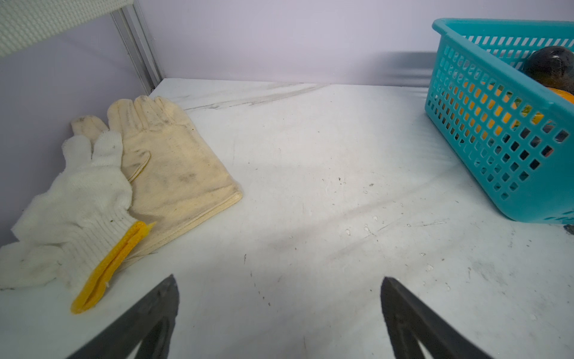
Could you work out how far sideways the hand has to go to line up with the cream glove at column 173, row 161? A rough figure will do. Left 13 centimeters.
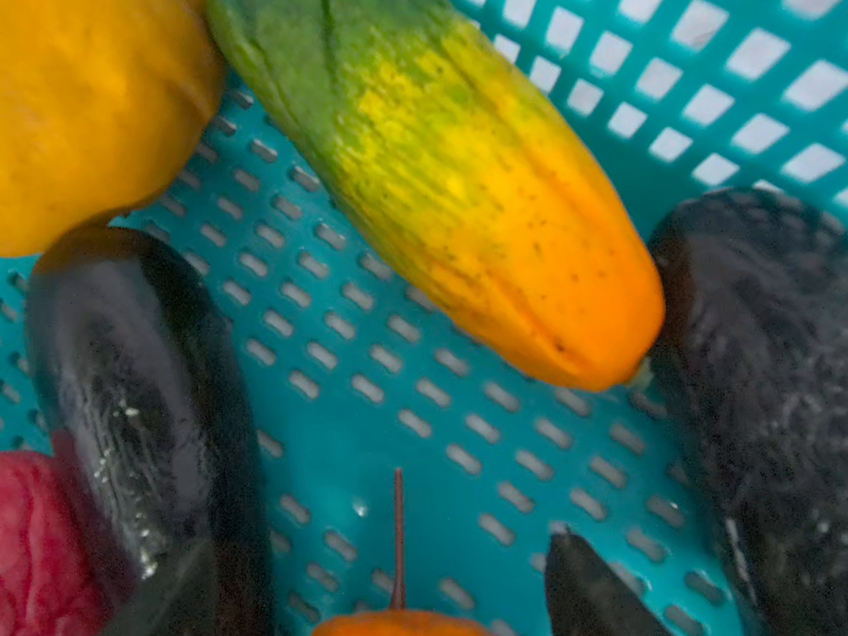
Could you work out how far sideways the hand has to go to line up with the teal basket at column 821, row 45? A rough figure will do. Right 7 centimeters.
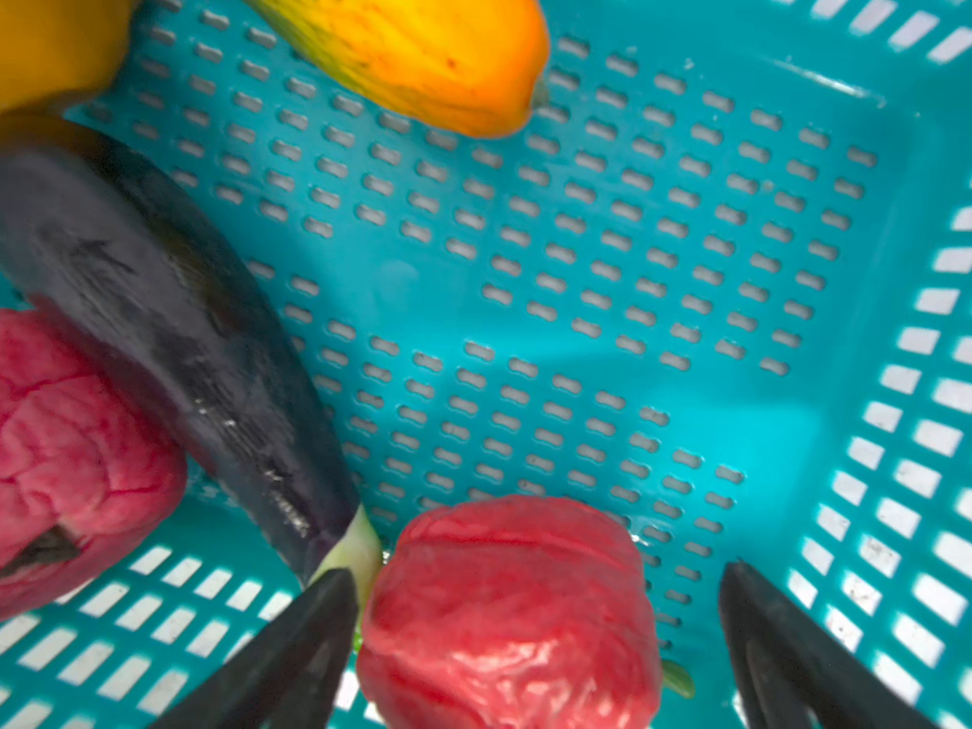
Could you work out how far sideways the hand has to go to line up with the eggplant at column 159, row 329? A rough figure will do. Left 9 centimeters.
